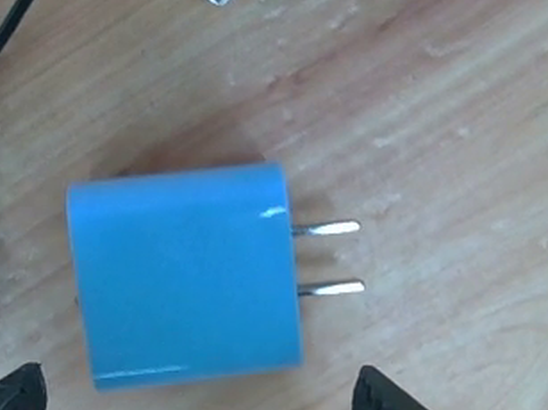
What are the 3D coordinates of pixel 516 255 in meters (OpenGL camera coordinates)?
(0.056, -0.012, -0.181)

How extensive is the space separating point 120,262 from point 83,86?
4.4 cm

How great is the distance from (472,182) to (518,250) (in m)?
0.020

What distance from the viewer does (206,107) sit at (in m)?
0.169

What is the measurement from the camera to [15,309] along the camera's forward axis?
169 millimetres

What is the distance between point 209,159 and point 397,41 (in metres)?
0.048

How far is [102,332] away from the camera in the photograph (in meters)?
0.144

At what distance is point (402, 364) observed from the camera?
0.181 m

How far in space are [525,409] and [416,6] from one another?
9.8 cm

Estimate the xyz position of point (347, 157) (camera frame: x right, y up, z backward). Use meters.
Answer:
(0.016, 0.010, -0.174)

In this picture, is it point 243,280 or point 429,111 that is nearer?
point 243,280

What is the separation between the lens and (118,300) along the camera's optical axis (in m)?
0.143

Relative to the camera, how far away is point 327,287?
17.4 centimetres

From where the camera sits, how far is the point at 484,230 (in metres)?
0.179

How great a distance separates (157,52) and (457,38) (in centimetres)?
6.5

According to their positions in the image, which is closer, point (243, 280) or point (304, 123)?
point (243, 280)

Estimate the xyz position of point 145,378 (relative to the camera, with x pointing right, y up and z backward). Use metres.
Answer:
(-0.025, -0.034, -0.147)

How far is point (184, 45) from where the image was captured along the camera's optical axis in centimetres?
16.7

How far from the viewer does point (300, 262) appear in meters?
0.175

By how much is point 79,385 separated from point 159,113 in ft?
0.213
